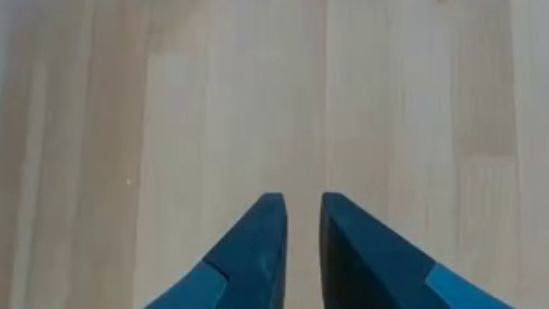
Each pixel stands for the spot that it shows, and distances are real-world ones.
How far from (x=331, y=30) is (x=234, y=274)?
0.374m

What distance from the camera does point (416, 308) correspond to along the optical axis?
64 mm

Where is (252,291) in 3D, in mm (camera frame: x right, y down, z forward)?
(-3, 17, 67)

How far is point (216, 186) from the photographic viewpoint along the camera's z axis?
0.414 m

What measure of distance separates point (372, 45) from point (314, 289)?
0.190 meters

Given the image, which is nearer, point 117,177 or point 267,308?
point 267,308

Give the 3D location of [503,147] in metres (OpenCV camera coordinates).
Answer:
(0.171, -0.006, 0.412)

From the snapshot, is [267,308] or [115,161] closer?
[267,308]

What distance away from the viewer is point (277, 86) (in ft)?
1.378

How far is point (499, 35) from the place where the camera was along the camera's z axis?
420 mm

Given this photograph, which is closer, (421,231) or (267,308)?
(267,308)

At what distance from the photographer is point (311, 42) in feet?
1.388

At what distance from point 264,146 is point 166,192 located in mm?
83

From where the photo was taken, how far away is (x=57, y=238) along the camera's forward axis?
0.412 metres

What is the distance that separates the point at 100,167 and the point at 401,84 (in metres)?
0.241

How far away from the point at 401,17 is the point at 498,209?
0.532 feet

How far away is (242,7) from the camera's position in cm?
42.7

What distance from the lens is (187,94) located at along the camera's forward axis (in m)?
0.421

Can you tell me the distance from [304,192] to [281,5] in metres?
0.149

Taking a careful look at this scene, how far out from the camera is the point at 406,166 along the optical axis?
1.352 ft

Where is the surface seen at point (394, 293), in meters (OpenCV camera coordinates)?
(0.015, 0.017, 0.068)
